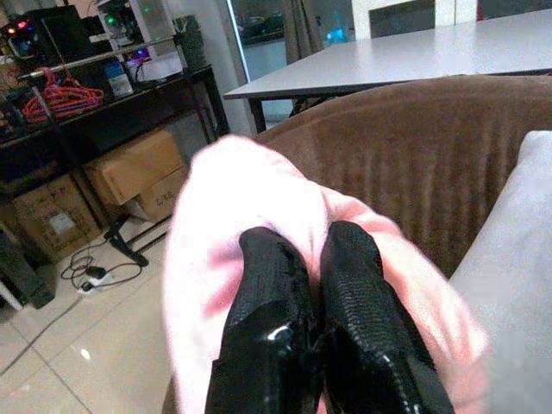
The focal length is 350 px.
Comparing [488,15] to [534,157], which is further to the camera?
[488,15]

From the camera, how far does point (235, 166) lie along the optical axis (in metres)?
0.14

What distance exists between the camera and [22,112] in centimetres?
143.6

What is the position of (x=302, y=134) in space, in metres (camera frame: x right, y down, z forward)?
(0.047, -0.134, 0.673)

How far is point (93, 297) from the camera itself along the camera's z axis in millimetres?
1483

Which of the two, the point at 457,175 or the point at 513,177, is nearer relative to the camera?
the point at 513,177

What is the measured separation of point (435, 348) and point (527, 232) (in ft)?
1.12

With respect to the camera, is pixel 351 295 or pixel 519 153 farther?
pixel 519 153

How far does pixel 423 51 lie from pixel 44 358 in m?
1.58

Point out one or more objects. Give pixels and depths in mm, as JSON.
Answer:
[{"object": "pink fabric", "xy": [232, 191], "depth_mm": 122}]

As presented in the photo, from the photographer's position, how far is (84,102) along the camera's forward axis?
1.38 meters

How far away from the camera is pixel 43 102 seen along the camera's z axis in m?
1.35

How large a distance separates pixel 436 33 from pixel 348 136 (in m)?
0.71

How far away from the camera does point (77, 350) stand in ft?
4.12

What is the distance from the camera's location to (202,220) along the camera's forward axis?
0.402 feet

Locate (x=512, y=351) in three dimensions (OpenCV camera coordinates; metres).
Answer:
(0.222, 0.138, 0.333)

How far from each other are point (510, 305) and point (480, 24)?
3.296ft

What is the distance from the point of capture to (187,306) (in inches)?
4.41
